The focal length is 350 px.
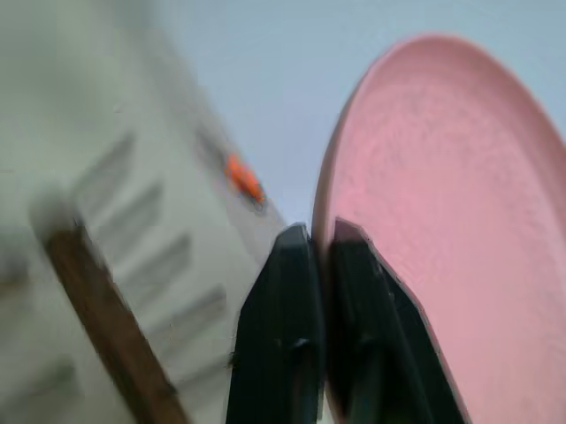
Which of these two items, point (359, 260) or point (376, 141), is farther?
point (376, 141)

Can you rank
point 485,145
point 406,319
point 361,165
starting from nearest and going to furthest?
point 406,319, point 361,165, point 485,145

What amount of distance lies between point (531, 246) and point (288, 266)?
0.566 feet

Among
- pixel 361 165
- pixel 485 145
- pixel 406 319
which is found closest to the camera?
pixel 406 319

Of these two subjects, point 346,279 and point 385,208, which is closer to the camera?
point 346,279

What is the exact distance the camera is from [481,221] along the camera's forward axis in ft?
0.559

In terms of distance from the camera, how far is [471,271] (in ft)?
0.514

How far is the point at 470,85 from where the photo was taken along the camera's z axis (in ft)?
0.545

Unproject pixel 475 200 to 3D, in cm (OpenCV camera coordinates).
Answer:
(9.7, -0.6, 17.1)

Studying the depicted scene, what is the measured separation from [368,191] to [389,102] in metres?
0.039

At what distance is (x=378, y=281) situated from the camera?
0.068 m

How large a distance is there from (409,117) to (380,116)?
21 millimetres

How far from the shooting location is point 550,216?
18.5 cm

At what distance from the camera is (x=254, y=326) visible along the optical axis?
0.064 metres

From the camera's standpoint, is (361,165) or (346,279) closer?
(346,279)

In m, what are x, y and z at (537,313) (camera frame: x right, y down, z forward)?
(0.128, 0.050, 0.170)

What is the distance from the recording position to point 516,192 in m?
0.184

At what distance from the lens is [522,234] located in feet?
0.598

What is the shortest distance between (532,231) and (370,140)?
0.119m

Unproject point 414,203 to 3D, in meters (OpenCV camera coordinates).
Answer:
(0.057, -0.003, 0.145)

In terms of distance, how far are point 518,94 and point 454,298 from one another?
0.345ft

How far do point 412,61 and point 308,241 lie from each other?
4.06 inches

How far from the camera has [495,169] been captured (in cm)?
18.1
